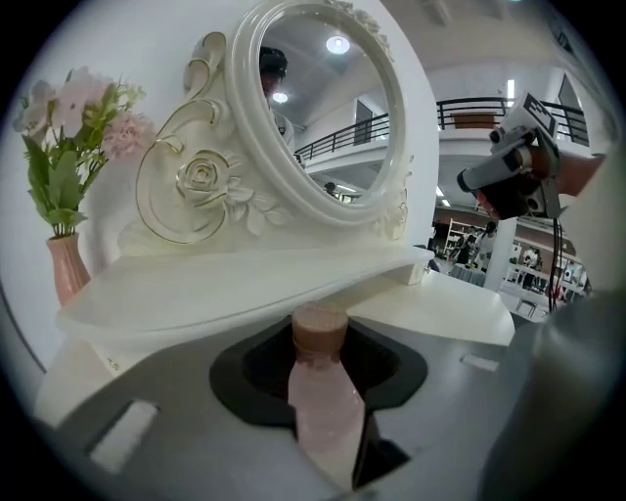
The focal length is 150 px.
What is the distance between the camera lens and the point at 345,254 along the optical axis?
28.6cm

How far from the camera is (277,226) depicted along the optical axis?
231 mm

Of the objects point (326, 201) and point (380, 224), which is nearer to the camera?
point (326, 201)

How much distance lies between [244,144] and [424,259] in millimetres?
499

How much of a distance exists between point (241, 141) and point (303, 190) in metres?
0.116

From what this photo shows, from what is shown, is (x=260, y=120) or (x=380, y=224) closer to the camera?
(x=260, y=120)

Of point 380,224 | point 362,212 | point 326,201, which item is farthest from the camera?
point 380,224

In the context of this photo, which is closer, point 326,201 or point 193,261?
point 193,261

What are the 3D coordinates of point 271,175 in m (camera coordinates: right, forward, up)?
(-0.062, 0.195, 0.105)

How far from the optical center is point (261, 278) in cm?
16.6

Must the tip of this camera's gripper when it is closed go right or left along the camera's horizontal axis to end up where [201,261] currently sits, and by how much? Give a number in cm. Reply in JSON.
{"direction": "left", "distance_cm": 15.6}

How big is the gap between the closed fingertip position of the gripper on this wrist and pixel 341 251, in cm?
20.2

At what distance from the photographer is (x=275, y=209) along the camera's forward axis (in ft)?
0.724

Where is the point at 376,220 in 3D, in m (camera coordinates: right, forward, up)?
(0.167, 0.378, 0.076)

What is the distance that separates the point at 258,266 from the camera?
0.622 feet

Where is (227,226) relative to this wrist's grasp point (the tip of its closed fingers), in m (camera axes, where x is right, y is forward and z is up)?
(-0.128, 0.076, 0.084)

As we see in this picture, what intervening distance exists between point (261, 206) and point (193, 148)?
12.2 cm

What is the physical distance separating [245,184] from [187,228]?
0.096 meters

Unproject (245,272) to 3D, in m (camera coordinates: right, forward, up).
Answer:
(-0.085, 0.169, -0.029)

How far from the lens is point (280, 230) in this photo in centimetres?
23.6

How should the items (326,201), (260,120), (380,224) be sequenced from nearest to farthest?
(260,120)
(326,201)
(380,224)

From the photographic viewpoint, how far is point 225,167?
6.29 inches

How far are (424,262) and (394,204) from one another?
20.0 cm

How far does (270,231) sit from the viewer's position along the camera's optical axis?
0.227 m

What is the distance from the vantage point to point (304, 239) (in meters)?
0.269

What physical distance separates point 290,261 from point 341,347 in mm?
149
